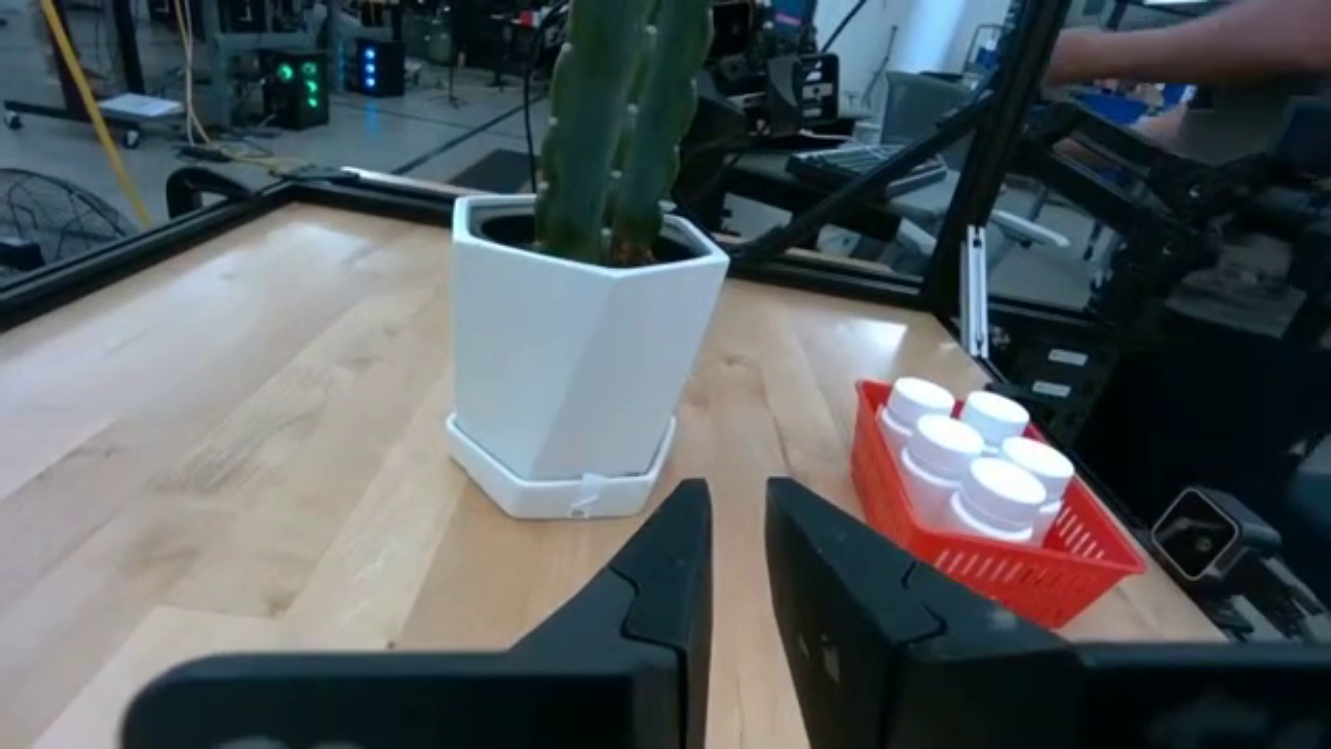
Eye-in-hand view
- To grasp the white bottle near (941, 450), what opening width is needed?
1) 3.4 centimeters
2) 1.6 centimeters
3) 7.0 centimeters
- 1
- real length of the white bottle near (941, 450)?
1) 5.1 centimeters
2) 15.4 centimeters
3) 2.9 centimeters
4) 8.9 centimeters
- 1
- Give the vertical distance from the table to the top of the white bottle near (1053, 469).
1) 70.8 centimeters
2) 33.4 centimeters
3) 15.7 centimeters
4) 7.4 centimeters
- 4
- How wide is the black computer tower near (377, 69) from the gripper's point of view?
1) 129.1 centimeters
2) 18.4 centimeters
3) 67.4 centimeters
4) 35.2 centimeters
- 4
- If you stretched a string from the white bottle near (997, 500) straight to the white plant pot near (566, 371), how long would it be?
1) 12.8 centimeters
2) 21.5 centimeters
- 2
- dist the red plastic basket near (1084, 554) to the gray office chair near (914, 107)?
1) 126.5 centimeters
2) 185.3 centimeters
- 2
